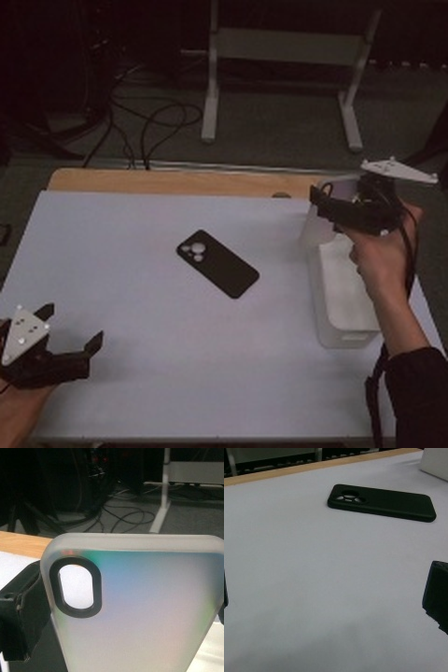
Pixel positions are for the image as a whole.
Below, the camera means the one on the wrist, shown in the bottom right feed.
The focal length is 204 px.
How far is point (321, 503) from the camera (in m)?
0.336
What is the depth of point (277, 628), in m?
0.175
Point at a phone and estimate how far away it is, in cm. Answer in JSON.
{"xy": [381, 502], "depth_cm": 32.0}
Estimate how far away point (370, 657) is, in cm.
15.8
